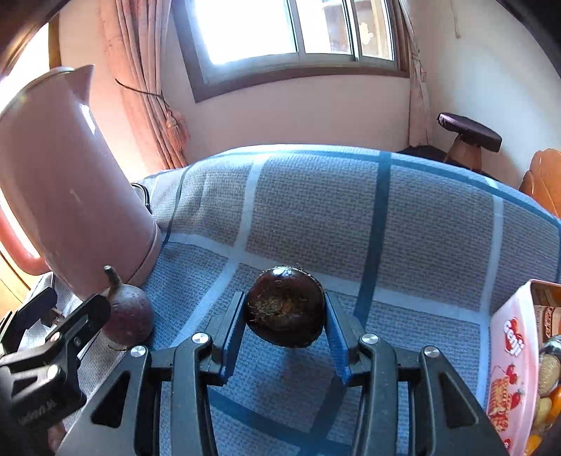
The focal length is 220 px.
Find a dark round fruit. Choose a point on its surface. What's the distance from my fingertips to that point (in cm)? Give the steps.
Where the fingertips would meet: pixel (284, 300), depth ≈ 12.9 cm
Dark round fruit: pixel (285, 310), depth ≈ 10.1 cm
Forward = object depth − fingertip depth = 10.1 − 12.9 = -2.8 cm
Right of the fingertips ≈ 0.0 cm
Down from the fingertips ≈ -0.3 cm
Distance = √(forward² + right² + down²) = √((-2.8)² + 0.0² + (-0.3)²) = 2.8 cm
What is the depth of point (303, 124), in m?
1.06
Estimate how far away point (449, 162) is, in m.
1.33
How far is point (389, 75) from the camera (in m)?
1.16
